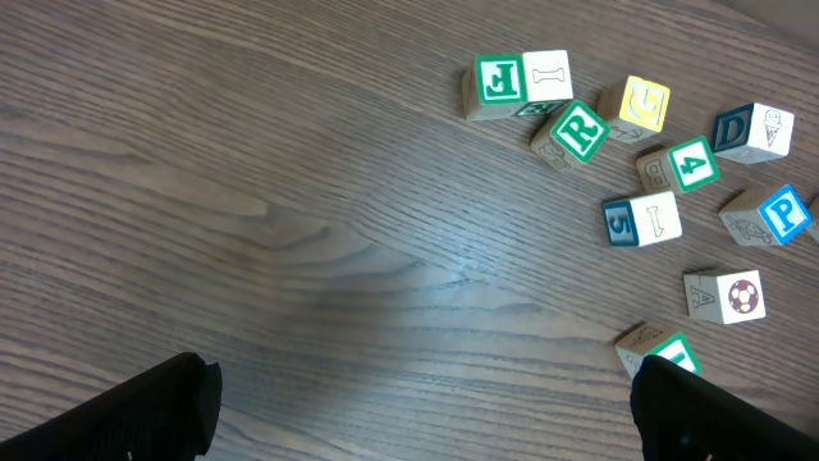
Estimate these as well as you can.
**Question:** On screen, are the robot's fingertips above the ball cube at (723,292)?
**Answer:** no

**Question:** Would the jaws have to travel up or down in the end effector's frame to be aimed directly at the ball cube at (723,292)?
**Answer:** down

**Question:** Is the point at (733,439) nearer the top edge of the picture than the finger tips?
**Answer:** no

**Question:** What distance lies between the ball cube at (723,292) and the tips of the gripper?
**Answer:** 10 inches

